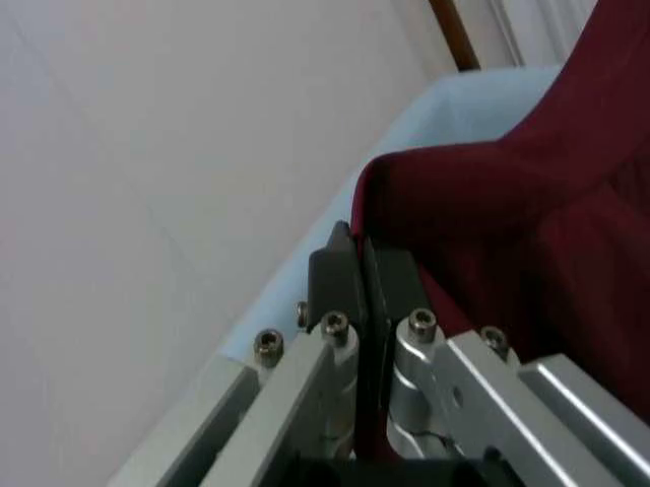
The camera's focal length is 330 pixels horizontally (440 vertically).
[request] How far away does the spot at (350, 244) sit from the point where this was shot (m)? Reply in plain English.
[reply] Measured from the camera, the spot at (350, 244) is 0.132 metres away.
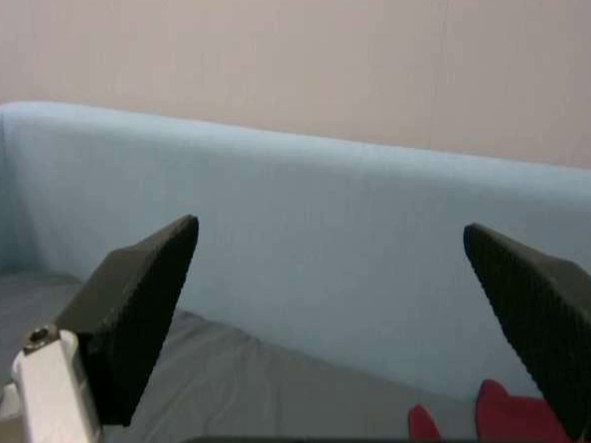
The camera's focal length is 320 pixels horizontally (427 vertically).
[request] How far away does the spot at (154, 313) sit from the point where this was shot (m)? Reply in plain English.
[reply] Measured from the camera, the spot at (154, 313) is 0.091 metres away.
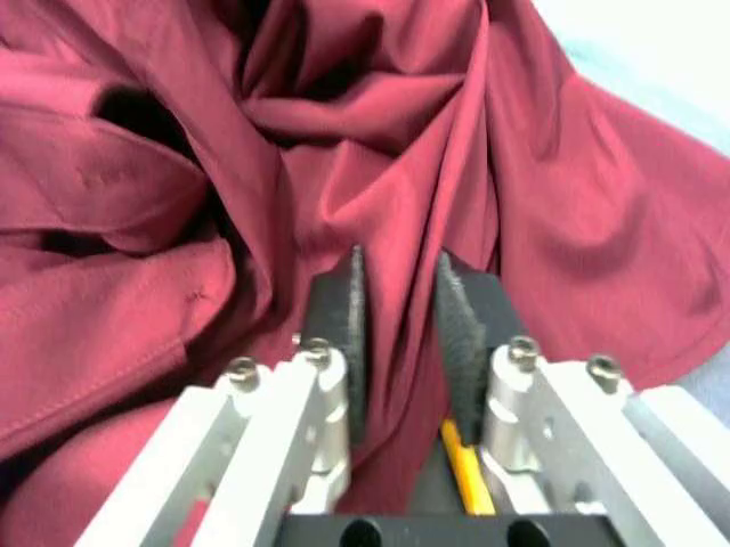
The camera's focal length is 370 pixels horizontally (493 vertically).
[request] How far away does the spot at (504, 163) sit from the point where this was shot (m)? Reply in plain English.
[reply] Measured from the camera, the spot at (504, 163) is 0.166 metres away.
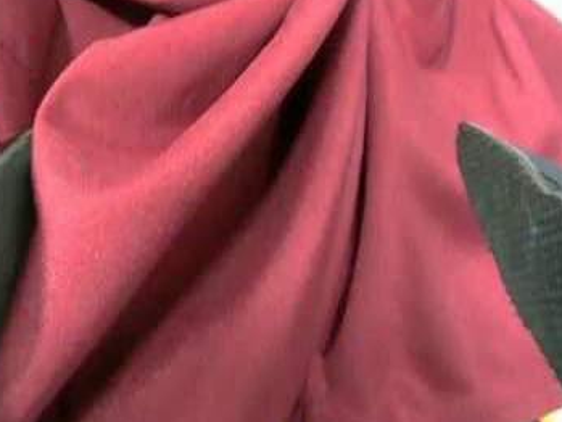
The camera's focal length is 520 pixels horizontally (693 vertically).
[request] How far away does the spot at (393, 7) sit from the point where this was shot (m)? Reply in plain English.
[reply] Measured from the camera, the spot at (393, 7) is 0.204 metres away.
